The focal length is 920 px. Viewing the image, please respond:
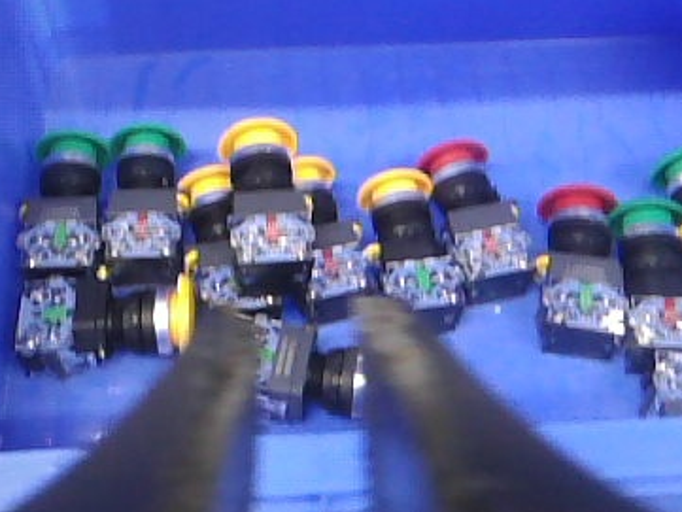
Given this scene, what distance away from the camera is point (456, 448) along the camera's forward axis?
8.7 centimetres

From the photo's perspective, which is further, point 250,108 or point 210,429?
point 250,108

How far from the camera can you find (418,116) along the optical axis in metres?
0.516

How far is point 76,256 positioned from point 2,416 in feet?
0.244

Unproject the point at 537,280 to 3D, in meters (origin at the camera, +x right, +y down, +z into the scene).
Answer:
(0.094, 0.011, 0.455)

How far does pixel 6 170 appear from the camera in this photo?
422mm

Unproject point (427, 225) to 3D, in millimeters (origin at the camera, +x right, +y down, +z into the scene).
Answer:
(41, -15, 443)

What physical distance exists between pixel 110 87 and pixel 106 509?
467 millimetres

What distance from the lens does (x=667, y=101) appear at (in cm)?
52.8

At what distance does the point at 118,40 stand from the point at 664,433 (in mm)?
379

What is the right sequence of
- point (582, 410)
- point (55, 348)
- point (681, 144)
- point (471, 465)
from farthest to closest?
point (681, 144)
point (582, 410)
point (55, 348)
point (471, 465)

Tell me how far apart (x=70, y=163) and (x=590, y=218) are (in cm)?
25.1

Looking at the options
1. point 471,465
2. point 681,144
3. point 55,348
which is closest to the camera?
point 471,465

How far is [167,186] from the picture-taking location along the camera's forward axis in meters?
0.450

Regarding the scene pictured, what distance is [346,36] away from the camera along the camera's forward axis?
53.1cm

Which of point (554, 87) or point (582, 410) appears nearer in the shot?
point (582, 410)

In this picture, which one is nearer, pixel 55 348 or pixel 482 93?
pixel 55 348

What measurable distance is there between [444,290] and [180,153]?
154 millimetres

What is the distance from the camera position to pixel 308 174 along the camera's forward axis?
45.7 centimetres

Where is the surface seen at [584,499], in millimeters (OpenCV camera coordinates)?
(19, 19, 78)

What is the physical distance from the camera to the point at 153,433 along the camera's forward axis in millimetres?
91

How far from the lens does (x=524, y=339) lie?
0.443 meters

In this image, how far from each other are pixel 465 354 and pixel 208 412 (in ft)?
1.156
